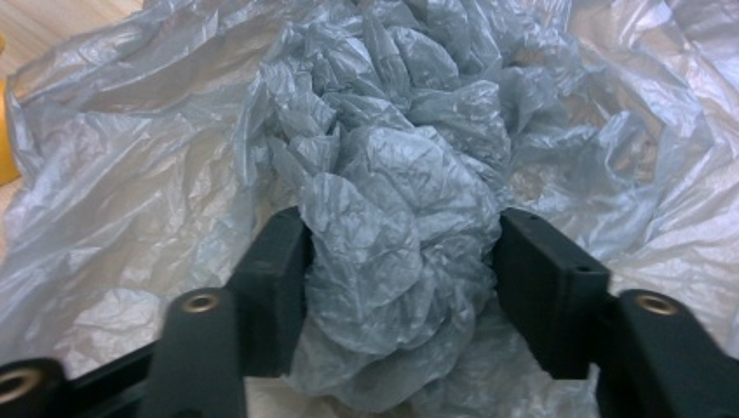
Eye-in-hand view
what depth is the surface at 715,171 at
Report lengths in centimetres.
15.9 centimetres
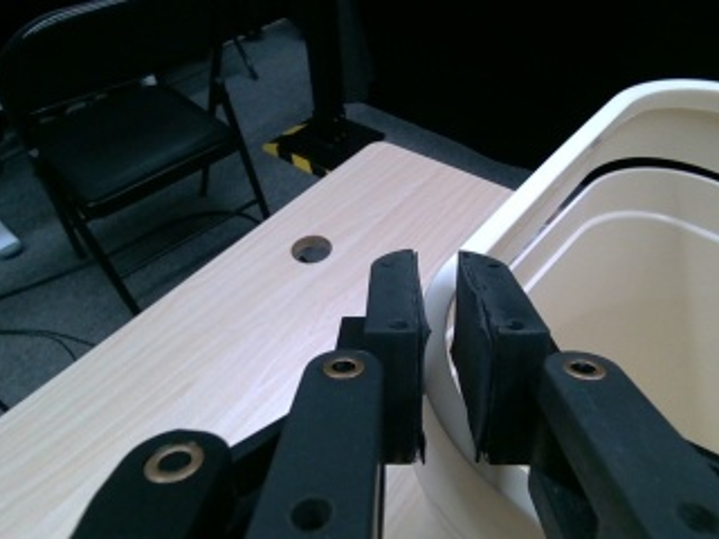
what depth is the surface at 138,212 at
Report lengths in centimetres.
166.6 centimetres
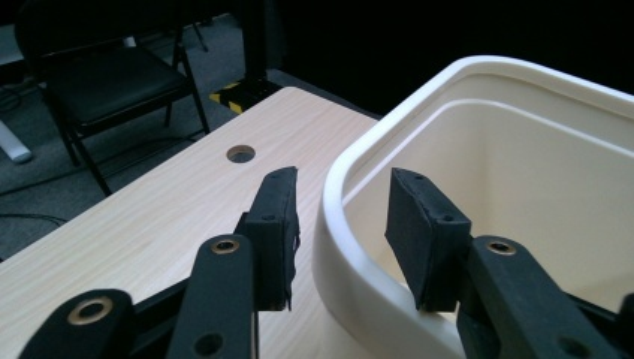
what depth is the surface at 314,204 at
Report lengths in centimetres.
49.8 centimetres
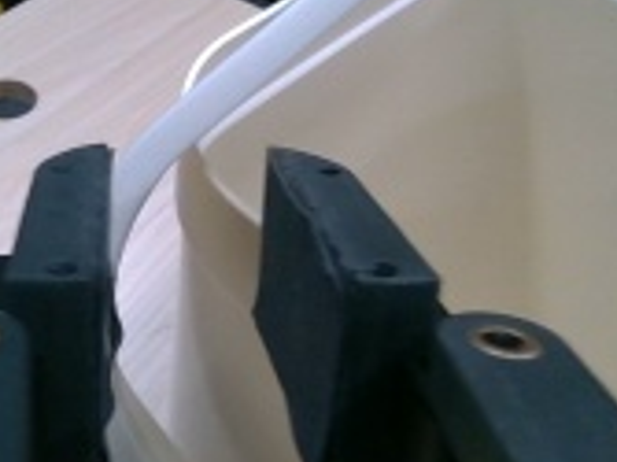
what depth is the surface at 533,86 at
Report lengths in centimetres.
26.4 centimetres
